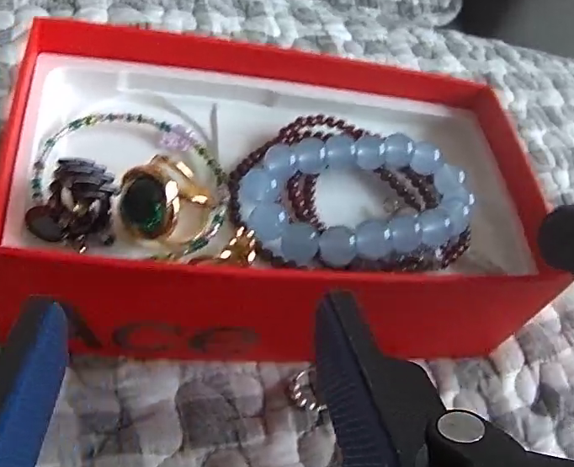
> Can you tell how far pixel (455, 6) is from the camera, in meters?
0.436
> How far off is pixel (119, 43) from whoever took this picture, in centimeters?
19.6
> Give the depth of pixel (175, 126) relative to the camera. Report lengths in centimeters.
20.3
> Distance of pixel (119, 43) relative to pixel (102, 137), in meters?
0.034
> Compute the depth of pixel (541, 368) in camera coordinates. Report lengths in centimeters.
23.6
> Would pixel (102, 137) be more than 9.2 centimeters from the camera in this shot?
yes
